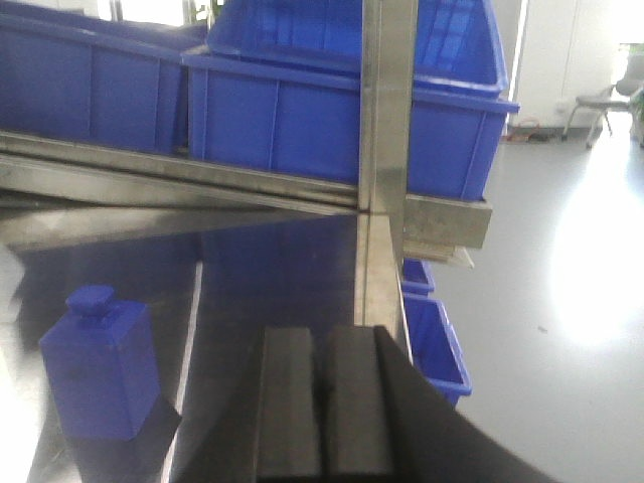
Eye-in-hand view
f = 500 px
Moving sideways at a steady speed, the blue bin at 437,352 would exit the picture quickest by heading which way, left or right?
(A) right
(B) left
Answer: (A) right
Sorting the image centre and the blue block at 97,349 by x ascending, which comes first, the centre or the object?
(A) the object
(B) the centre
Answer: (A) the object
